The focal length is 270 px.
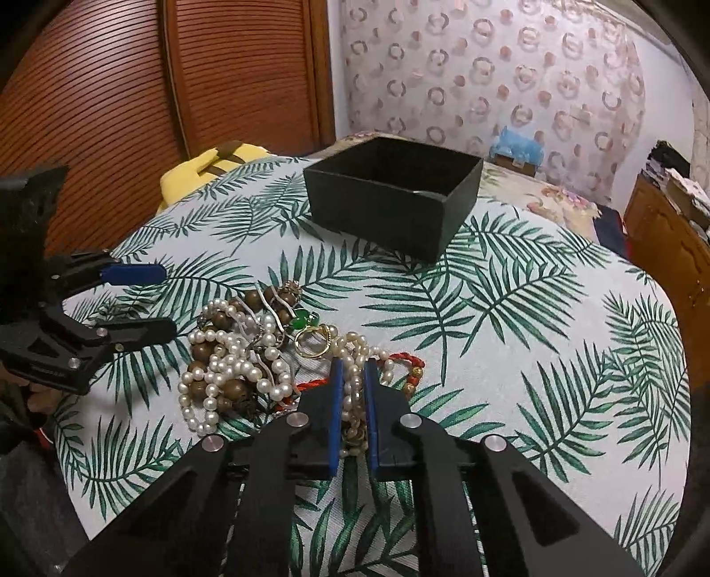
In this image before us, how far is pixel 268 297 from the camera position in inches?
7.02

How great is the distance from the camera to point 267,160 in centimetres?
41.1

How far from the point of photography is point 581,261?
0.199 metres

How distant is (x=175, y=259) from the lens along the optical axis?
239 millimetres

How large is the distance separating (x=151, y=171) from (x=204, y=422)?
91.2 centimetres

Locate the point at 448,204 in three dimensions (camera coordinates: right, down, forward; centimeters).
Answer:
(6.4, -6.4, 17.0)

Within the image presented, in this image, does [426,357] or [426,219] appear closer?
[426,357]

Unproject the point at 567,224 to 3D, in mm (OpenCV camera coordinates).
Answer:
(803, -283, 768)

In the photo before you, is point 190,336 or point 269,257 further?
point 269,257

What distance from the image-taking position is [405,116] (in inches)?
68.55

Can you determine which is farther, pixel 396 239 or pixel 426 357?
pixel 396 239

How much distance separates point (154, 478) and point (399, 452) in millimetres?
146

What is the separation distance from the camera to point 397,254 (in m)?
0.216

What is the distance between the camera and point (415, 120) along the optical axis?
172.7 cm

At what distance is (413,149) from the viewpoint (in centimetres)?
26.3

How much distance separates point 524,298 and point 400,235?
107 millimetres

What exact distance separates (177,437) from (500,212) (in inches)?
13.43

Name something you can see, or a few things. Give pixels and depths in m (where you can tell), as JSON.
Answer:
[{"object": "red cord bracelet", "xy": [404, 356]}, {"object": "cream pearl strand", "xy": [355, 355]}, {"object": "wooden slatted door", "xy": [133, 89]}, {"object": "bed", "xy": [546, 195], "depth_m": 0.905}]
